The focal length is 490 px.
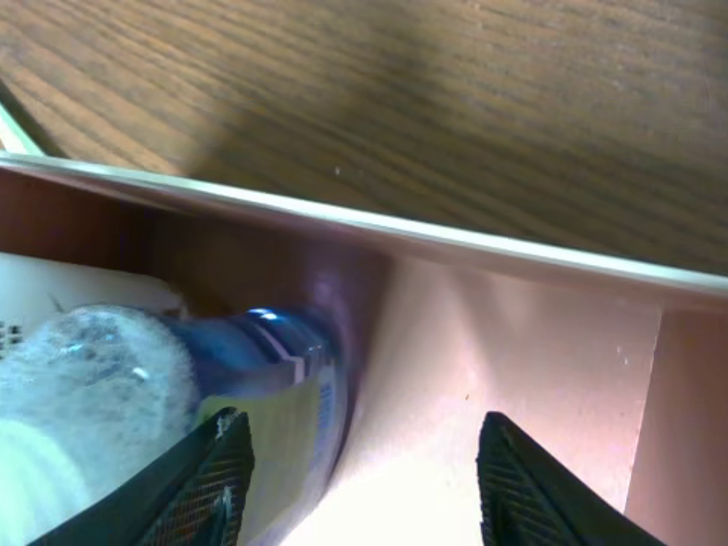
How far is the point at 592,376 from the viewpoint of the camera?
15.9 cm

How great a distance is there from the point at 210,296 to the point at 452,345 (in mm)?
94

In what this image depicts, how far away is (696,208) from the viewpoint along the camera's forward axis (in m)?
0.155

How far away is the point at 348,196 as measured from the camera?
0.182 metres

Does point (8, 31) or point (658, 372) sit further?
point (8, 31)

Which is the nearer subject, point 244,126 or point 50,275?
point 50,275

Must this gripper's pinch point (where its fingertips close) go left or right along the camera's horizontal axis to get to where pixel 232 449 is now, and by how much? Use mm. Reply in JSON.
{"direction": "left", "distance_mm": 21}

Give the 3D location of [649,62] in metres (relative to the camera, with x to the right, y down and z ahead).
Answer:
(0.094, -0.069, 0.160)

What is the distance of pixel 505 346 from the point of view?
16.5 cm

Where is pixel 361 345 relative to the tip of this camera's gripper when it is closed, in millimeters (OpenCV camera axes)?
(1, -9, 82)

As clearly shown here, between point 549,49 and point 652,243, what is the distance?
0.074m

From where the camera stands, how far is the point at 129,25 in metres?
0.208

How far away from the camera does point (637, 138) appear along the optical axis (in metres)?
0.160

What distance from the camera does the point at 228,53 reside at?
197 millimetres

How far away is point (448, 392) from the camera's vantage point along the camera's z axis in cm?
16.9

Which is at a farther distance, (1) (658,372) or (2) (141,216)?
(2) (141,216)

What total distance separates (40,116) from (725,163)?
0.269 m

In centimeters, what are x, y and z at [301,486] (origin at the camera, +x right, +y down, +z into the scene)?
(-1.9, 6.4, 14.8)

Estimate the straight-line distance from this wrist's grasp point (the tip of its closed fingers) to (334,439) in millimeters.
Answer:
77

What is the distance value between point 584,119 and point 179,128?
0.154m

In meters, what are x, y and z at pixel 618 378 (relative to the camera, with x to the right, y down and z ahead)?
(0.081, 0.034, 0.157)

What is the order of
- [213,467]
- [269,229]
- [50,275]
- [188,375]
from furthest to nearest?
[269,229], [50,275], [188,375], [213,467]

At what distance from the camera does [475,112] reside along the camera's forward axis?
0.173 meters

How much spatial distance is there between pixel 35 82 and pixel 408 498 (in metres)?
0.237

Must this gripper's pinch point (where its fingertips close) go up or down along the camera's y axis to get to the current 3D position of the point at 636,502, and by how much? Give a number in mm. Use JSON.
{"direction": "down", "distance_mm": 36}

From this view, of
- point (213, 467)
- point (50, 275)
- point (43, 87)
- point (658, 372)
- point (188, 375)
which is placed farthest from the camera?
point (43, 87)

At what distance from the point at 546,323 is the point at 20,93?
24.5 cm
